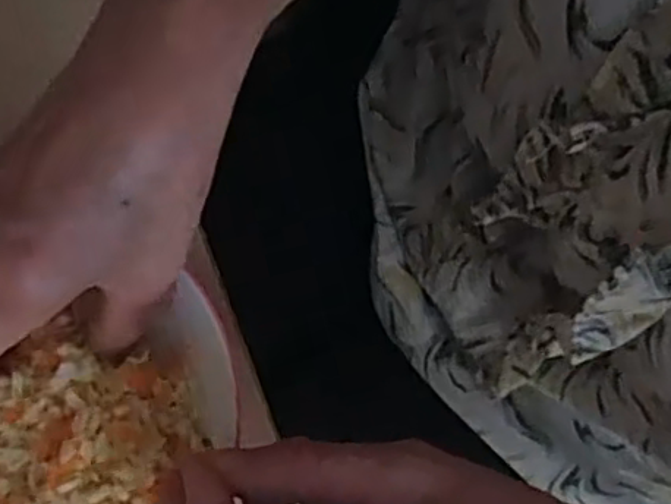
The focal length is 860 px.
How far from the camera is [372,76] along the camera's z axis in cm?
42.0

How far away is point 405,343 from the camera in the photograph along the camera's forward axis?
41.6cm

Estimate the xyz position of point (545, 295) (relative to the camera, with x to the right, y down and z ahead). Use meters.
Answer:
(0.085, 0.020, 0.378)

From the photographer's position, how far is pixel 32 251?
25.2 cm

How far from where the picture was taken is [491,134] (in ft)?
1.142

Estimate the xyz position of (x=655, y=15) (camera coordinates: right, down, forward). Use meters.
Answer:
(0.086, -0.063, 0.266)

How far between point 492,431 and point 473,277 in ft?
0.254

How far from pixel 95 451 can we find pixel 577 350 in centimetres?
17.3

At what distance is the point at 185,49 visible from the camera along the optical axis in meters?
0.269

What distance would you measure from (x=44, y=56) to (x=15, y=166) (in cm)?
17.6

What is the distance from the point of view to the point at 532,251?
38.0cm

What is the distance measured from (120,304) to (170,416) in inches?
1.97

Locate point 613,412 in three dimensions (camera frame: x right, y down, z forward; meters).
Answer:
(0.108, 0.065, 0.355)

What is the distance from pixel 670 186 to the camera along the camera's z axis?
0.906 feet

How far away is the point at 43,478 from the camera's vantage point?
29.8cm

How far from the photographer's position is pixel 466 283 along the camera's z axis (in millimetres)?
386
